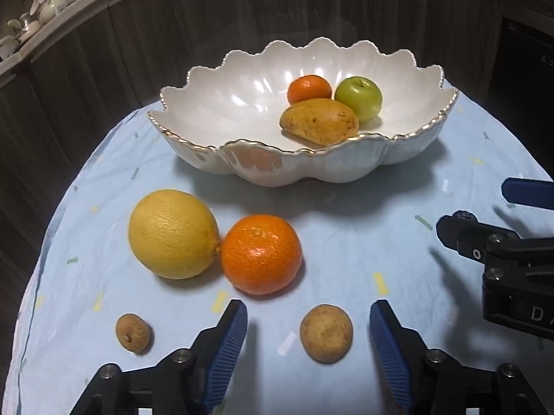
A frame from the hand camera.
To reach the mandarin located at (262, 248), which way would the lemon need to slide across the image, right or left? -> right
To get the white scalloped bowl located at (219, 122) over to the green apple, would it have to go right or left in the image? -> right
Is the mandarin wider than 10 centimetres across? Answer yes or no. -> no
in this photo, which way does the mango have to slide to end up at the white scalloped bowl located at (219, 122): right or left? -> left
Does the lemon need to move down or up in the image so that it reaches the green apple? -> up
